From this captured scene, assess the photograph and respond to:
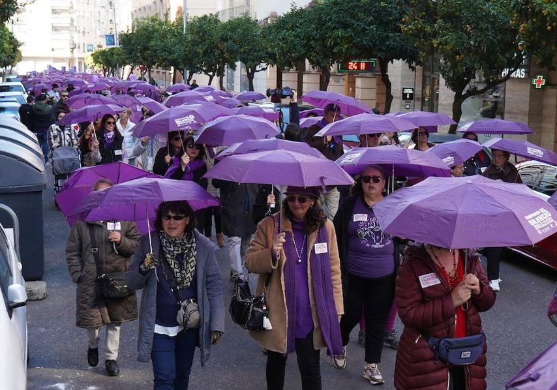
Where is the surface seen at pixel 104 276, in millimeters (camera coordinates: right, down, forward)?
(-1402, 653, 7387)

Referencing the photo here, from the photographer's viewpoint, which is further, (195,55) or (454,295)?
(195,55)

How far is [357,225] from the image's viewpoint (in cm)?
719

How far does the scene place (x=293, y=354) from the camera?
27.1 ft

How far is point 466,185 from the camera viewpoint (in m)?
4.71

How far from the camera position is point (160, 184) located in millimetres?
5857

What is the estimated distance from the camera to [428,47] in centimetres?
2252

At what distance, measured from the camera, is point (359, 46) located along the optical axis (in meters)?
26.8

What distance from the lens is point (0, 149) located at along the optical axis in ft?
35.0

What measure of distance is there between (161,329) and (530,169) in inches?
322

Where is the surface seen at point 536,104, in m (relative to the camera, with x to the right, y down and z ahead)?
(7.27, -2.55, 25.72)

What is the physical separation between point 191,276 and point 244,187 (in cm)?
413

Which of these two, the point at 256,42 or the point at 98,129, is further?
the point at 256,42

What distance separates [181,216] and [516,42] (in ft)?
52.0

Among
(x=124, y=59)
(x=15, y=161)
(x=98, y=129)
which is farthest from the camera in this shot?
(x=124, y=59)

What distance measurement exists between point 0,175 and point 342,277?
484 centimetres

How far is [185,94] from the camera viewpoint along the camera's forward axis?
710 inches

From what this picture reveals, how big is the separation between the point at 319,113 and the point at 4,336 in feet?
42.7

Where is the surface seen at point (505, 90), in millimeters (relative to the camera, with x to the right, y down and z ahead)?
(6807, -3135, 27350)

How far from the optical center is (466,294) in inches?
184

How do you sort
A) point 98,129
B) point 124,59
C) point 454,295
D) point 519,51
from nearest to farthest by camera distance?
point 454,295 < point 98,129 < point 519,51 < point 124,59

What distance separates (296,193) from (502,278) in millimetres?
6392

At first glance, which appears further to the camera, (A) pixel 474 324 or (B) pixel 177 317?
(B) pixel 177 317
